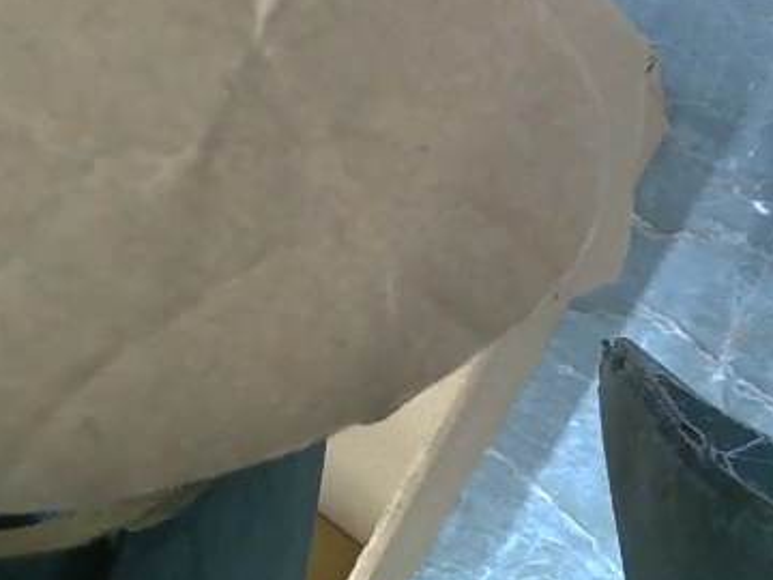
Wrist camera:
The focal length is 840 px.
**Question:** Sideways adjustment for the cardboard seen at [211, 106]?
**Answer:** Left 0.6 inches

